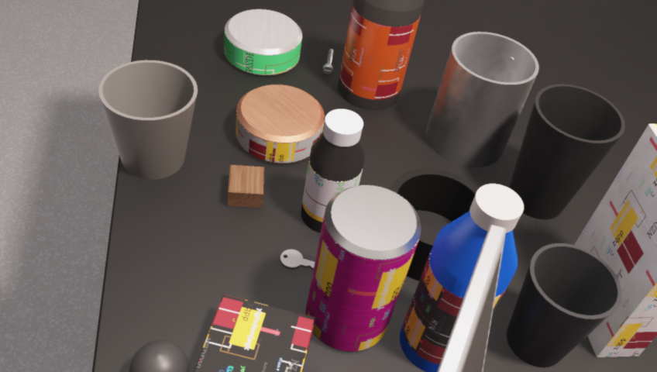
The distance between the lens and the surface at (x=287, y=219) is 607 mm.
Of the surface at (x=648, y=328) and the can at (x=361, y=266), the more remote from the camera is the surface at (x=648, y=328).
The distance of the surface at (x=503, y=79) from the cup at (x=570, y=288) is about 248 mm.
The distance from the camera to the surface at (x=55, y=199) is 1499 mm.
